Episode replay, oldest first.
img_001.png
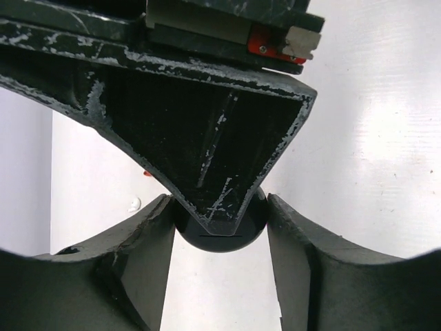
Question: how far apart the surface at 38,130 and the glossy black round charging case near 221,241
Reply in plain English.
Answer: 0.599 meters

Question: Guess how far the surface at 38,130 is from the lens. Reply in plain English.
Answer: It's 0.576 meters away.

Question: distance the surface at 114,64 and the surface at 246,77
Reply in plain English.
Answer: About 0.033 meters.

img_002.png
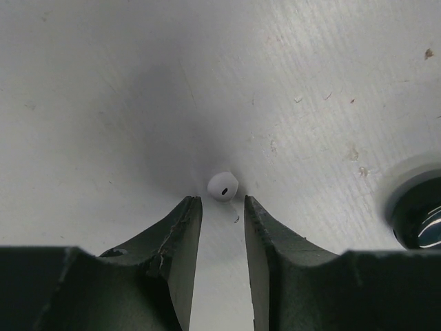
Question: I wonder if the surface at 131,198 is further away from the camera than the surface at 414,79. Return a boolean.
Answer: True

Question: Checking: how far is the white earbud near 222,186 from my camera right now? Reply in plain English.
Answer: Approximately 0.150 meters.

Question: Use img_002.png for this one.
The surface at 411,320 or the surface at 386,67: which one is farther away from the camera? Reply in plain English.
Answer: The farther one is the surface at 386,67.

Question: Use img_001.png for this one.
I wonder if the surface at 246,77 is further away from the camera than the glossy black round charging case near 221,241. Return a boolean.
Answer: False

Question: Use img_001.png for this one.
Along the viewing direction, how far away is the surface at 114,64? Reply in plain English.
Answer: I'd estimate 0.062 meters.

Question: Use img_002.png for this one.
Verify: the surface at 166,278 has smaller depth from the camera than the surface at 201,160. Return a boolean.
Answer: True

